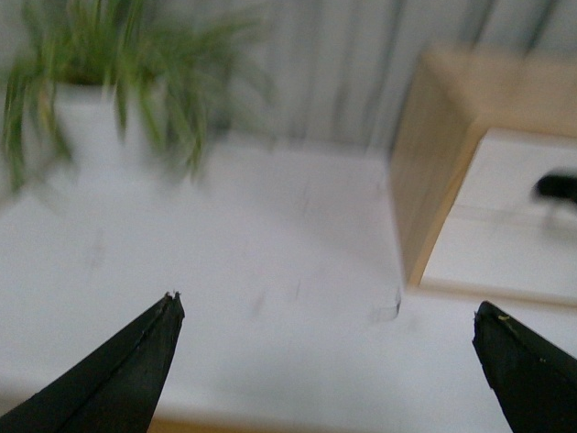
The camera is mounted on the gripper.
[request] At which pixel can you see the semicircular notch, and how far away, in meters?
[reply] I can't find the semicircular notch in this picture.
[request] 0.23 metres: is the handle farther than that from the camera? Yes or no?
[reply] yes
